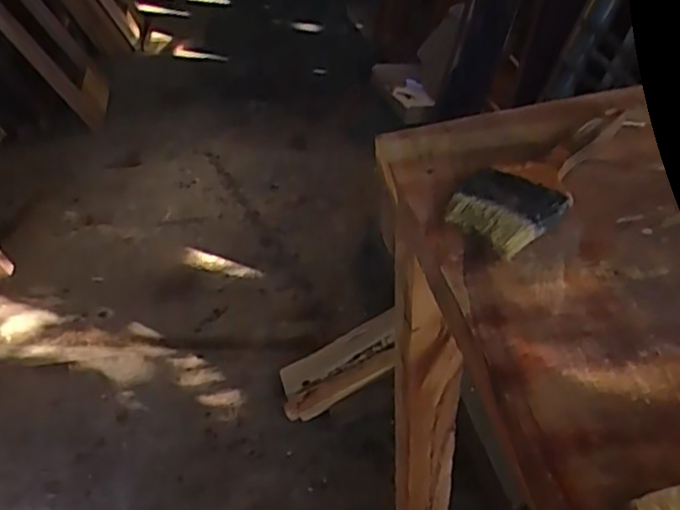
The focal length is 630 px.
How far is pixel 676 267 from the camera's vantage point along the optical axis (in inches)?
12.63

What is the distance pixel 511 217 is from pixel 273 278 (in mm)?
1394

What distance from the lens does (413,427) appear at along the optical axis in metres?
0.544

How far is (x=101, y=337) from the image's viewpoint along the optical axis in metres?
1.551

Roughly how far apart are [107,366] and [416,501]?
106.8 centimetres

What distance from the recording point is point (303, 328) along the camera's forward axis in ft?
5.051

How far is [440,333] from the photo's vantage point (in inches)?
18.63

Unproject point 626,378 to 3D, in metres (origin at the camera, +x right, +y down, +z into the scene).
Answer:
(0.123, 0.053, 0.269)

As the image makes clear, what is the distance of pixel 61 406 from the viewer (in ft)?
4.579

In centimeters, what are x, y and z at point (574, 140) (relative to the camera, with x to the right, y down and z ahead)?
(15.0, -7.3, 40.0)

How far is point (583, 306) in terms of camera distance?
302 mm

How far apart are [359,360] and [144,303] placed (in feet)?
2.278

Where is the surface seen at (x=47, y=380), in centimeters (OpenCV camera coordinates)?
(-68.6, 29.5, 146.7)

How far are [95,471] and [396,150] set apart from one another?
3.671 feet

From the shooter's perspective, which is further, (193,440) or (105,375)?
(105,375)

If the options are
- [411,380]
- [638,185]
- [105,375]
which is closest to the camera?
[638,185]

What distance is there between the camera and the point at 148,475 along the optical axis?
4.158ft

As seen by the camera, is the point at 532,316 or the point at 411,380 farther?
the point at 411,380

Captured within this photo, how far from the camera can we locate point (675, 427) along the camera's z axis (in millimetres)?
248

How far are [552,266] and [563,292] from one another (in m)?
0.020

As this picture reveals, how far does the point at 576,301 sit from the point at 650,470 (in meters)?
0.092

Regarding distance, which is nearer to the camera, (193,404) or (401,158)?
(401,158)

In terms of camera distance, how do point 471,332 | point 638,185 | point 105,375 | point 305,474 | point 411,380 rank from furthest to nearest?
1. point 105,375
2. point 305,474
3. point 411,380
4. point 638,185
5. point 471,332
